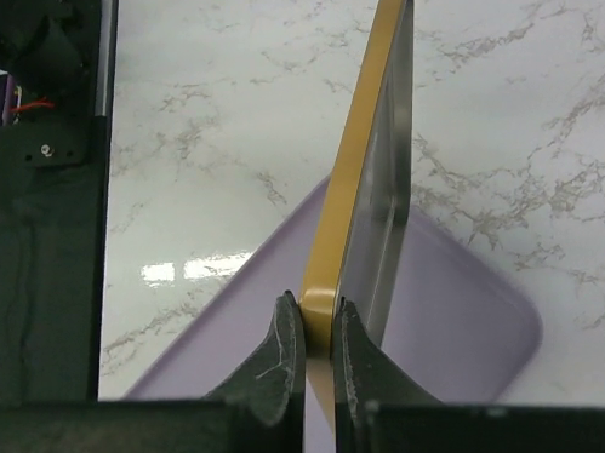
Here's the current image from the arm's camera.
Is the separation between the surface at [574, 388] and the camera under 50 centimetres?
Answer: Yep.
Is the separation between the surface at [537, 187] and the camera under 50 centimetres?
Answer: Yep.
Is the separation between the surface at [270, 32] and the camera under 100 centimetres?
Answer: Yep.
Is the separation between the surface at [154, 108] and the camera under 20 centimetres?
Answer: Nope.
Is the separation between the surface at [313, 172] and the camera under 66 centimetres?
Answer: Yep.
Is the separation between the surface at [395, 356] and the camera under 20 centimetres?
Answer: Nope.
